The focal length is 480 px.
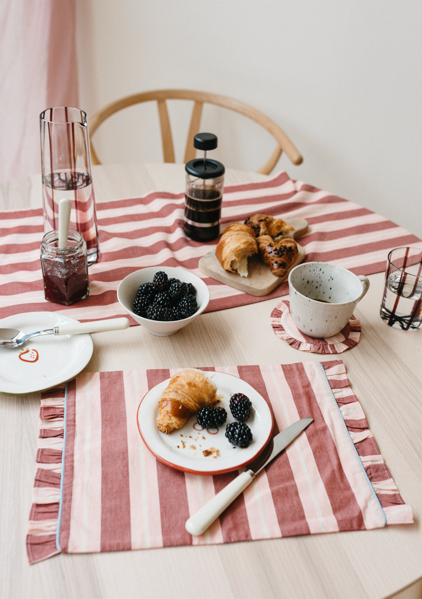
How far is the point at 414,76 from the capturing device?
1.77m

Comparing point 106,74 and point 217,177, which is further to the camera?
point 106,74

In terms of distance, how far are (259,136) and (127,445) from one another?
181 centimetres

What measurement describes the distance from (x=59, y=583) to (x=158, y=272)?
1.94 ft

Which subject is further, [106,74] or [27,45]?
[106,74]

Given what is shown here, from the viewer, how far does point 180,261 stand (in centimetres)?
118

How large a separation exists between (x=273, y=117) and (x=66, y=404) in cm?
174

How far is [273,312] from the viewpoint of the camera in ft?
3.37

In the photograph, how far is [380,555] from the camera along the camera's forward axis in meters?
0.61

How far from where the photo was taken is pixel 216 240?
4.19 feet

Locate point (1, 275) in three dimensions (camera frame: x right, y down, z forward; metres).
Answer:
(-0.47, -0.05, 1.08)

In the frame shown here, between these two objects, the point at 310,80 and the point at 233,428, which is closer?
the point at 233,428

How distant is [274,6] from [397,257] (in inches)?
52.6

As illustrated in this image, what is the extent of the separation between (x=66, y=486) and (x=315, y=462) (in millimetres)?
357

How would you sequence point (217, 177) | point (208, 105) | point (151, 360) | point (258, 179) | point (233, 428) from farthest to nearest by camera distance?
point (208, 105)
point (258, 179)
point (217, 177)
point (151, 360)
point (233, 428)

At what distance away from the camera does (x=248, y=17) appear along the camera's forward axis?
1957mm

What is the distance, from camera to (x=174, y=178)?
1.50 m

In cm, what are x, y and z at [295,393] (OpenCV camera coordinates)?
(15, 16, 83)

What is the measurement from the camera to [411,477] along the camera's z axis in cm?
71

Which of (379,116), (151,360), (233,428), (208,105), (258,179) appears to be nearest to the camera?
(233,428)

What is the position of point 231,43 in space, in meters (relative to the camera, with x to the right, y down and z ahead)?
(0.09, -1.08, 2.04)

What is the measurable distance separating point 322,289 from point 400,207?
1253mm

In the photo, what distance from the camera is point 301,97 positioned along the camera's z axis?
6.66ft
